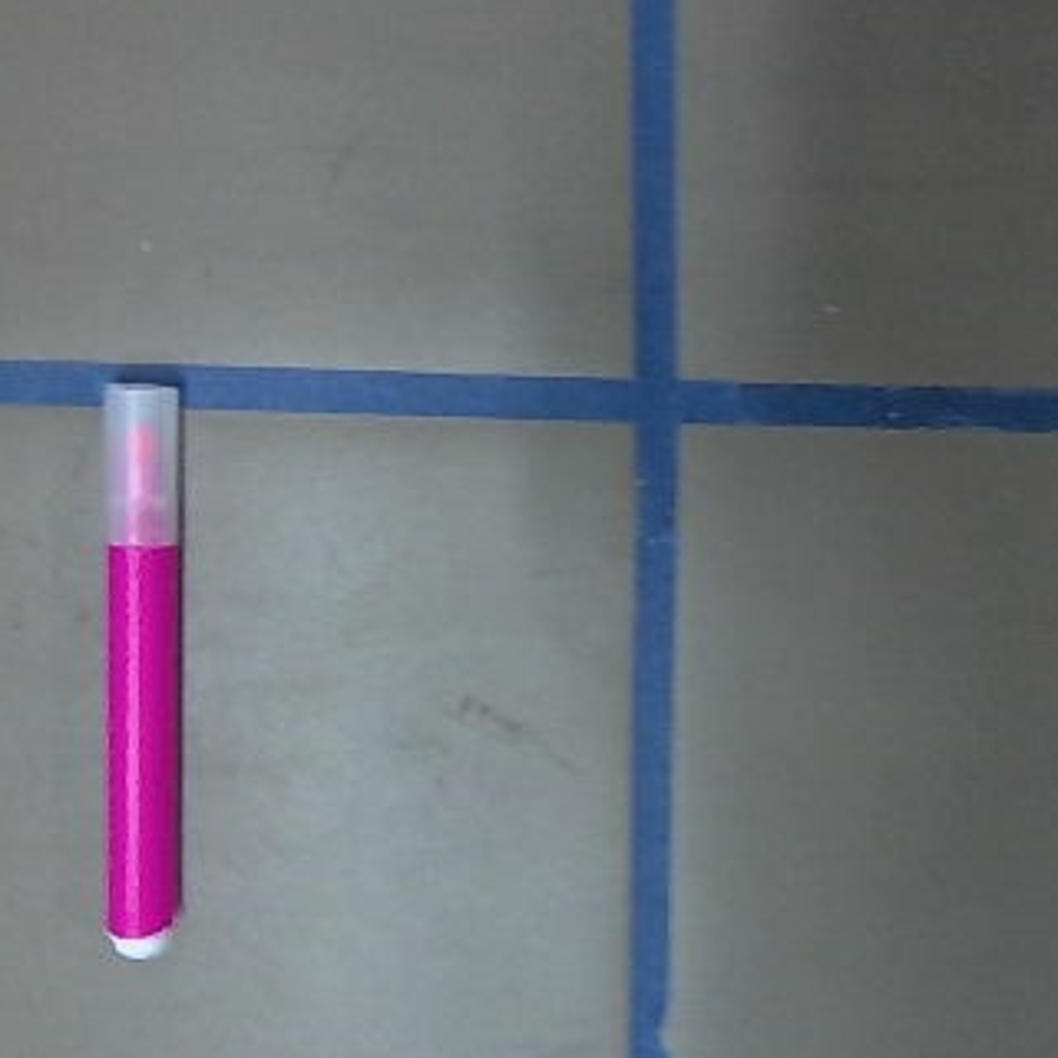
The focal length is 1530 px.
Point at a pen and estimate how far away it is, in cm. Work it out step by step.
Location: (143, 715)
Endpoints: (141, 385), (145, 956)
Apparent span = √((145 - 141)² + (956 - 385)²) = 571 px
Physical span ≈ 13.6 cm
Distance = focal length · physical span / apparent span = 1530 · 13.6 / 571 = 36.4 cm
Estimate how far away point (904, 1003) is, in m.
0.385
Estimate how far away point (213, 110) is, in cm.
33.8
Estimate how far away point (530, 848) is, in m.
0.373
